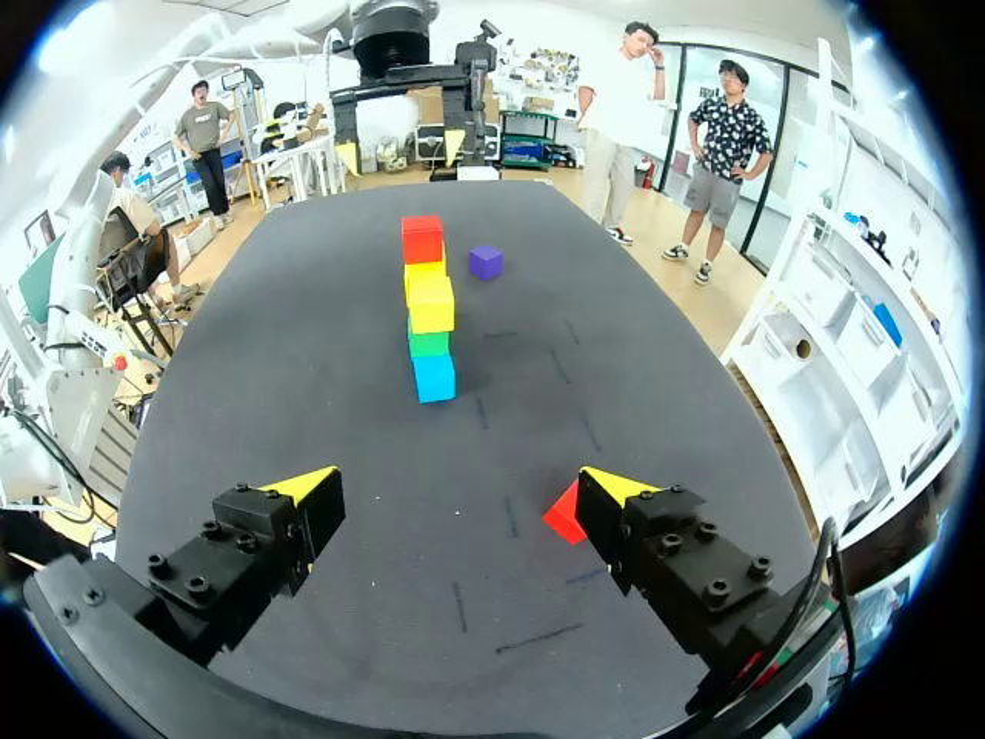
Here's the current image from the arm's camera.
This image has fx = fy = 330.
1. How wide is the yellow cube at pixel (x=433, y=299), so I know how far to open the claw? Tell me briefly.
The yellow cube at pixel (x=433, y=299): about 3.1 cm.
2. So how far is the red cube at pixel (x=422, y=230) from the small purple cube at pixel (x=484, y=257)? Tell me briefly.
15.7 cm
